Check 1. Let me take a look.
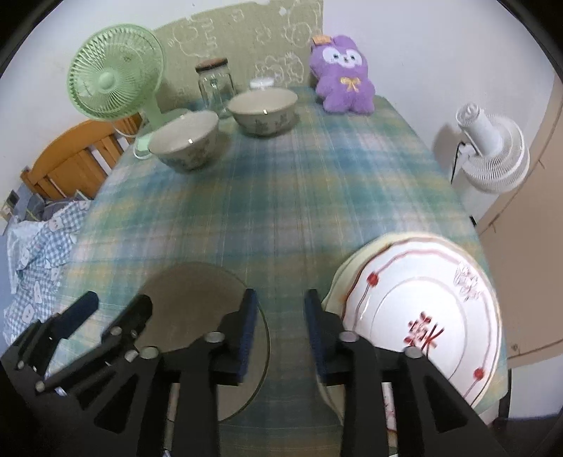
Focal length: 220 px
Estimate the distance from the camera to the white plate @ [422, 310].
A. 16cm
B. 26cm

A

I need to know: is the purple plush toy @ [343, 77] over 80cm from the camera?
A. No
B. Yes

A

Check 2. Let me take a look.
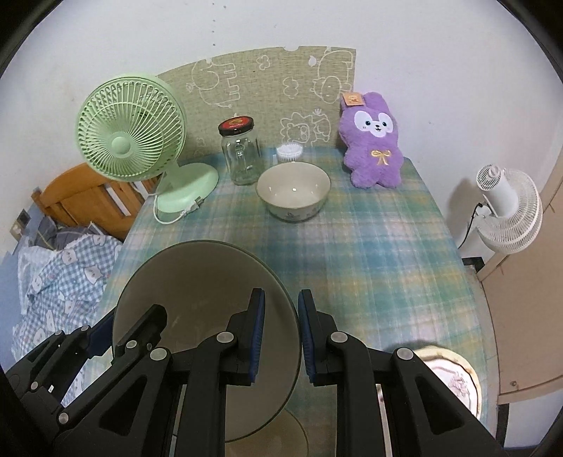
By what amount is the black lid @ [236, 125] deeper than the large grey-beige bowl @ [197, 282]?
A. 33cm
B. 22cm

B

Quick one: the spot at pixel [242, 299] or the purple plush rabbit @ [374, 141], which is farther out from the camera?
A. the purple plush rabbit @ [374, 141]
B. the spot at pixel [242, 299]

A

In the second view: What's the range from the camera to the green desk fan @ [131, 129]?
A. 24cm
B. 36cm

A

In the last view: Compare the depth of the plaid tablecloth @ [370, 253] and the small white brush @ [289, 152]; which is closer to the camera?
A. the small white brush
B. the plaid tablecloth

B

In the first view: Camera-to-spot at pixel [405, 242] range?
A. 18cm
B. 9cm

A

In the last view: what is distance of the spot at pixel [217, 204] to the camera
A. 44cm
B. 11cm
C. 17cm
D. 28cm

A

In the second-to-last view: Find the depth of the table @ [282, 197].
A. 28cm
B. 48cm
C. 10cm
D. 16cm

A

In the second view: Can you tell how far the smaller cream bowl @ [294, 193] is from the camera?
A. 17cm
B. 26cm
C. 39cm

C

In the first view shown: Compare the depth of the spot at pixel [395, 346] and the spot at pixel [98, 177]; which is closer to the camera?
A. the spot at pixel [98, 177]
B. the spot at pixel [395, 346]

B

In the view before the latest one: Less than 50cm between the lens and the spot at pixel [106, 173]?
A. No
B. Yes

A

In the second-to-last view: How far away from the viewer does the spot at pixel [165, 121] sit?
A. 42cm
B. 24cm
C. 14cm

A

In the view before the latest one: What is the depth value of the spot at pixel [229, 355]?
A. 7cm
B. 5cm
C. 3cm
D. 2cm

A

